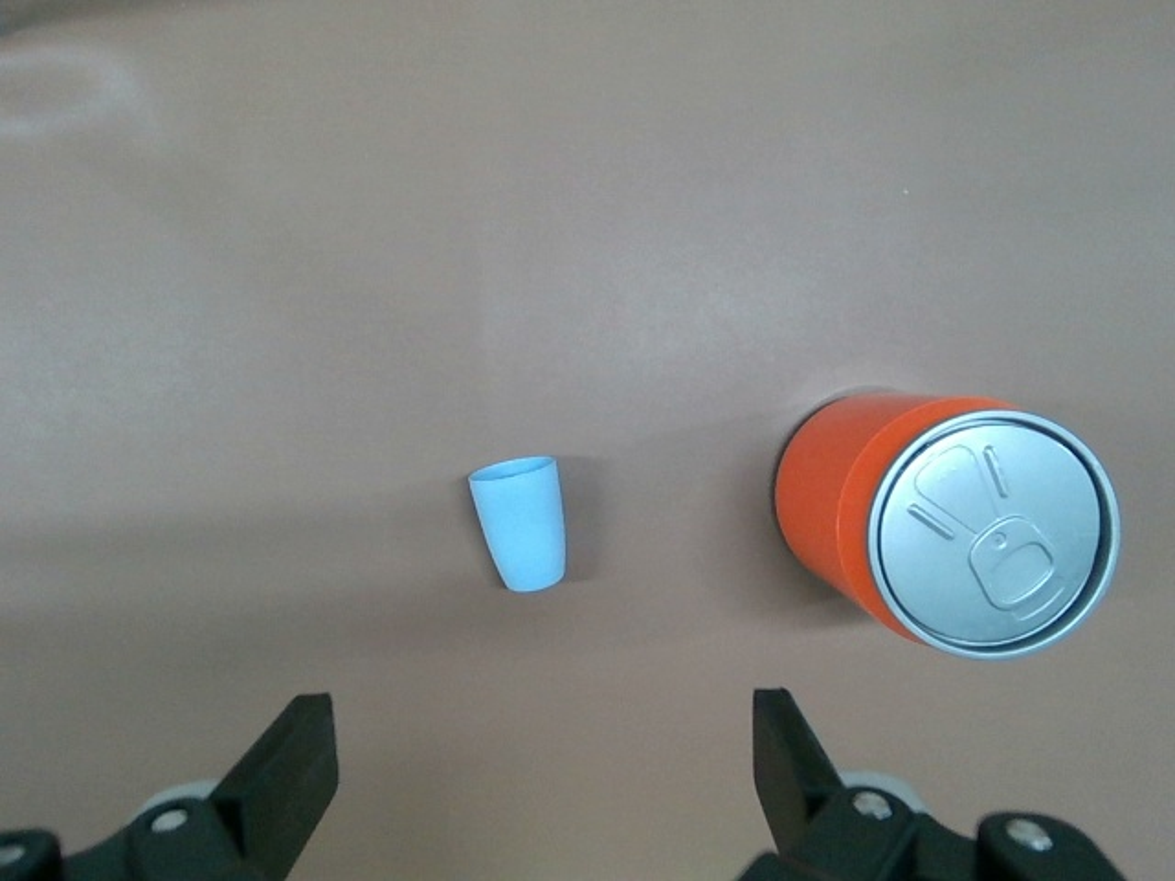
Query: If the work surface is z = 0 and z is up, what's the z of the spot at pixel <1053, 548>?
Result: about 20.5 cm
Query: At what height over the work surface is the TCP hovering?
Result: about 49.3 cm
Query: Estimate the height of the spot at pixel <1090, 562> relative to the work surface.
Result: about 20.3 cm
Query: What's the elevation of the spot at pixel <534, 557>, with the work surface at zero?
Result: about 4.6 cm
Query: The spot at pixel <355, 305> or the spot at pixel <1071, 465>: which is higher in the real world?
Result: the spot at pixel <1071, 465>
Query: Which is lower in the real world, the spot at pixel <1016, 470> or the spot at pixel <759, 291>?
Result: the spot at pixel <759, 291>
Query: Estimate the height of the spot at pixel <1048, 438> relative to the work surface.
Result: about 20.9 cm
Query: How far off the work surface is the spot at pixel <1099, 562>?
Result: about 20.4 cm
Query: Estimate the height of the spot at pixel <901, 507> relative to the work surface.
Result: about 20.4 cm
